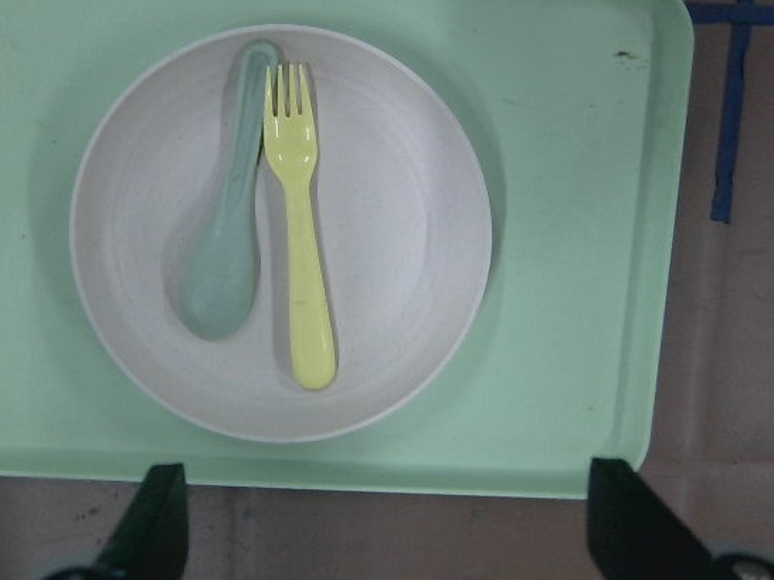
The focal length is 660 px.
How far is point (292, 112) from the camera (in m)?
0.318
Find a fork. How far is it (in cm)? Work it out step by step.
Pixel: (289, 126)
Edges: (281, 65), (317, 388)
Size in the image = √((317 − 281)² + (388 − 65)²) = 325 px
Physical size ≈ 16.2 cm
Depth = focal length × physical size ÷ size in the image = 660 × 16.2 ÷ 325 = 32.9 cm
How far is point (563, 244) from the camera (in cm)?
34.0
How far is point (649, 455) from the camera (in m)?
0.356
